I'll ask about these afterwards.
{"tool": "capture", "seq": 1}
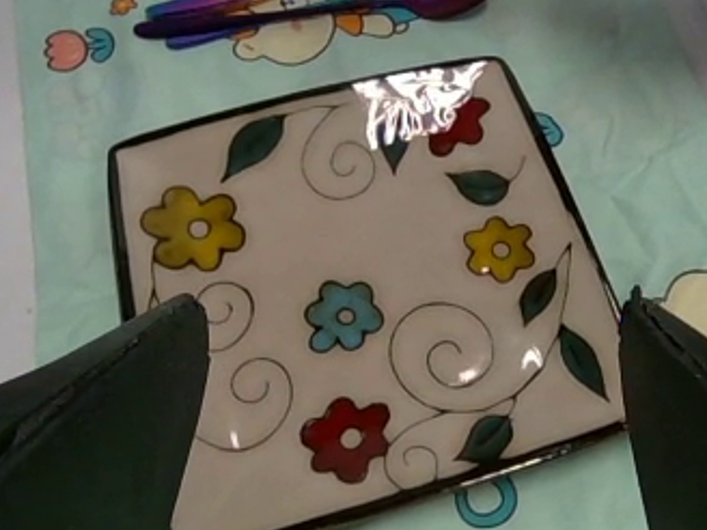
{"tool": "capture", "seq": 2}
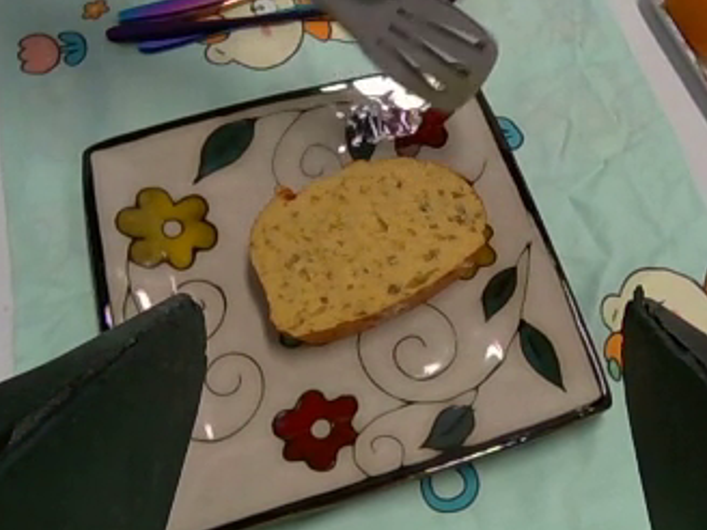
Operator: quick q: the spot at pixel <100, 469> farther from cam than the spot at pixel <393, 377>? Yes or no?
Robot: no
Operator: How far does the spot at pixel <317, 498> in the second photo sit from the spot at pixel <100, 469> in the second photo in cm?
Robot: 26.4 centimetres
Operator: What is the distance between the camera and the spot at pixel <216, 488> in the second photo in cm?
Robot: 36.9 centimetres
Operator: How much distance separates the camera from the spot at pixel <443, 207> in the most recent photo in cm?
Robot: 40.5 centimetres
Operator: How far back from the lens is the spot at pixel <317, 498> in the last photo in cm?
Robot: 36.0 centimetres
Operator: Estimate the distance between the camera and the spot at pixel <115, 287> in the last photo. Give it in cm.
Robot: 41.4 centimetres
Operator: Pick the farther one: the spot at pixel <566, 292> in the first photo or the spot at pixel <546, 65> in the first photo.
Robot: the spot at pixel <546, 65> in the first photo
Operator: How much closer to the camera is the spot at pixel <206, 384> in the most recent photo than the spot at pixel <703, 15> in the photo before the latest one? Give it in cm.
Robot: 7.2 centimetres
